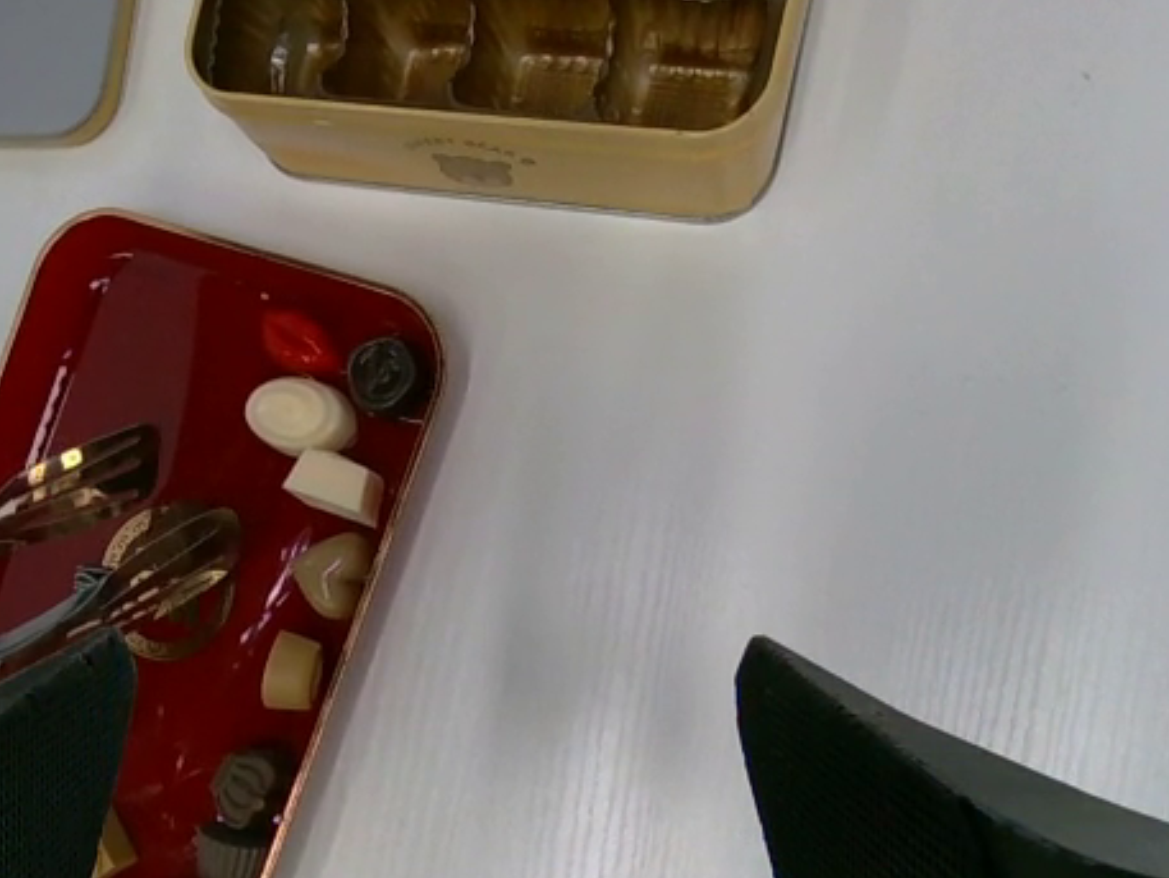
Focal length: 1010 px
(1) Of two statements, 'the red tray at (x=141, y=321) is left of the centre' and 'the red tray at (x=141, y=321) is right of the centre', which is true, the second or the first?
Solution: the first
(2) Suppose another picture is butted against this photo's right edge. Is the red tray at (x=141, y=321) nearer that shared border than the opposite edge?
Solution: no
